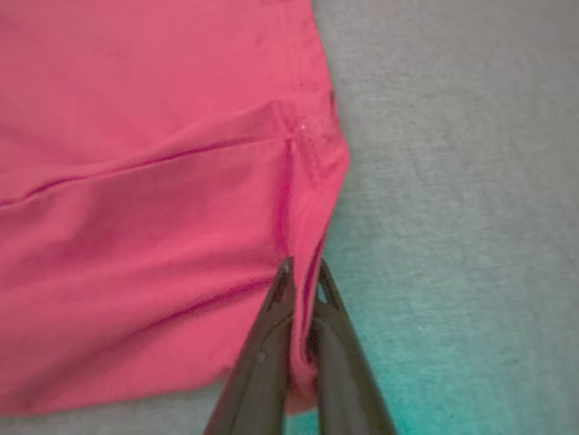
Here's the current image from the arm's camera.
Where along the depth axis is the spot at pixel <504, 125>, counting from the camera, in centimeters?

13.6

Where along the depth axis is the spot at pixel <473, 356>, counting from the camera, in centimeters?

9.5

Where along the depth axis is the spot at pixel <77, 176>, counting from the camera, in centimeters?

10.7

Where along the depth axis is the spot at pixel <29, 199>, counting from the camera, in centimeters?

10.3

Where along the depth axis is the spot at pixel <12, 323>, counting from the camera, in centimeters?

8.6

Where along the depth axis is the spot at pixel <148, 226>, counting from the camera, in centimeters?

10.4

